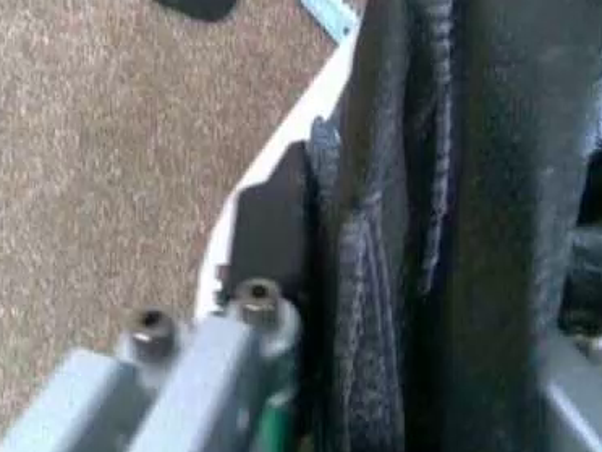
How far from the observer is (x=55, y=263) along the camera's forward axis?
28.5 cm

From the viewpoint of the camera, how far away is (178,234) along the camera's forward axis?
1.024 feet

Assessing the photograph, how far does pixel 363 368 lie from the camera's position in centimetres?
8.9

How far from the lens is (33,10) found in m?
0.295

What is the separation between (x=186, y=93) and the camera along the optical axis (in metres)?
0.326

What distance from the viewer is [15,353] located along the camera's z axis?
270mm

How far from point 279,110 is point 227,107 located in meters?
0.036

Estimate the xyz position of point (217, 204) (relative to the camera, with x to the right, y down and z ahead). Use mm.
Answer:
(-52, -10, 325)

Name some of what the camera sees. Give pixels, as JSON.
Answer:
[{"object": "black film", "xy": [466, 159]}]

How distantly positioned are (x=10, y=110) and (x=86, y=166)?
4.7cm

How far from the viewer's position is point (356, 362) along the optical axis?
0.291 ft

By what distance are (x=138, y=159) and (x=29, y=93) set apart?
0.217ft

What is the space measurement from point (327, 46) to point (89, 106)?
166 millimetres

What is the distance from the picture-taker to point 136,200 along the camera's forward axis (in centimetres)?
30.7

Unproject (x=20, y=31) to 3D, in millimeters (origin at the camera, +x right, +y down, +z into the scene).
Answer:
(-162, -84, 291)
